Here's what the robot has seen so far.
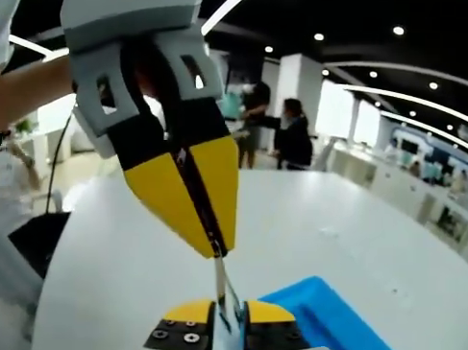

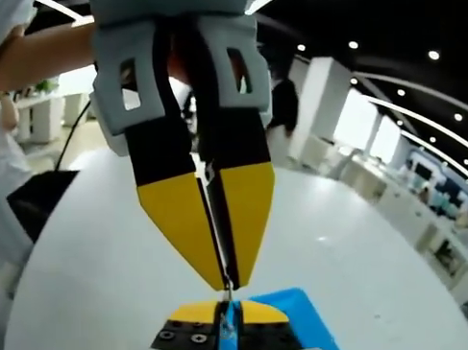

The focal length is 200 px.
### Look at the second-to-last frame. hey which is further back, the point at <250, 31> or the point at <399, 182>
The point at <250, 31>.

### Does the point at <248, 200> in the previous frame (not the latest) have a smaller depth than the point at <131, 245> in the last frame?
No.

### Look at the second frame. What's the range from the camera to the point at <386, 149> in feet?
~12.2 feet.

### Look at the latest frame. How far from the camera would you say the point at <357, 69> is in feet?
~9.4 feet.

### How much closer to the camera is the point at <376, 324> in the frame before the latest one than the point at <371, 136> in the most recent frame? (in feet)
11.6 feet.

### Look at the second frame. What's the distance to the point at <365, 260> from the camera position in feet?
~1.4 feet.

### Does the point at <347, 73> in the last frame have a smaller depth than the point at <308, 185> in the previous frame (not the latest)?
No.

